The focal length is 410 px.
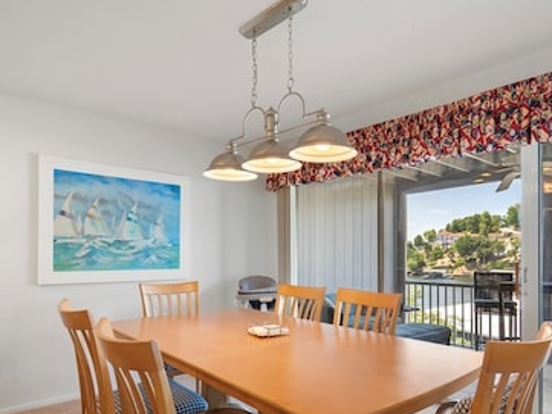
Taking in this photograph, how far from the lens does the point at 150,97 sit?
330cm

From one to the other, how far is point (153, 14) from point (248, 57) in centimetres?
62

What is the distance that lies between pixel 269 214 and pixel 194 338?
9.46ft

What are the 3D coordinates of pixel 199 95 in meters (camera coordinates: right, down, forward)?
(-0.57, -0.83, 3.26)

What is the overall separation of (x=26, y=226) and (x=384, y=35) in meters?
2.91

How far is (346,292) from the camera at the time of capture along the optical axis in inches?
100

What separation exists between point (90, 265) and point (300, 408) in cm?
289

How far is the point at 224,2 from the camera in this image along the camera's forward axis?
2111mm

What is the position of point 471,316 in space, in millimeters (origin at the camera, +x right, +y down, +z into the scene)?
(1837, 1039, 3656)

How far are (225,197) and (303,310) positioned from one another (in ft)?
6.42

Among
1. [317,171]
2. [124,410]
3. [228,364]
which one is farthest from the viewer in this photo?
[317,171]

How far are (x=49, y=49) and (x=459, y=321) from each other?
3947mm

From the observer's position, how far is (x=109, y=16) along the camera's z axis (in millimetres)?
2245

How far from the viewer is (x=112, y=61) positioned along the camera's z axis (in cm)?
275

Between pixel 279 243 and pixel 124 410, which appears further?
pixel 279 243

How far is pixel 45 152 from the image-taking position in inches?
134

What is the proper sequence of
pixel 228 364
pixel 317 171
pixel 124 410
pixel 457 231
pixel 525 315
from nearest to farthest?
pixel 124 410, pixel 228 364, pixel 525 315, pixel 457 231, pixel 317 171

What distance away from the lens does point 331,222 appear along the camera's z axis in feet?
14.0

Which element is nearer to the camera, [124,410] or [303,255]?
[124,410]

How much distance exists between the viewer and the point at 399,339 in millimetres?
1931

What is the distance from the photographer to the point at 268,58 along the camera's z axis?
266 centimetres

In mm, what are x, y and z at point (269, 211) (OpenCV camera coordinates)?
(-60, 79, 4824)

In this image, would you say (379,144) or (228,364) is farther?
(379,144)
